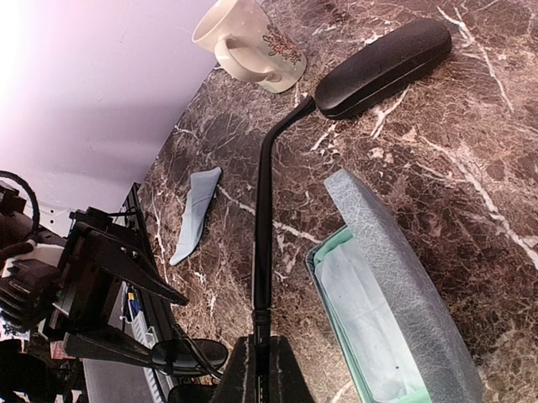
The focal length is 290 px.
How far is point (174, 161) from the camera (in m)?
0.563
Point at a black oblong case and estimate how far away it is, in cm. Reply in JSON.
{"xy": [404, 54], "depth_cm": 21.7}
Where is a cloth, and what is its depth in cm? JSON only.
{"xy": [204, 180], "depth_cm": 41.8}
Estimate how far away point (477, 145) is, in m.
0.182
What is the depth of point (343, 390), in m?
0.193
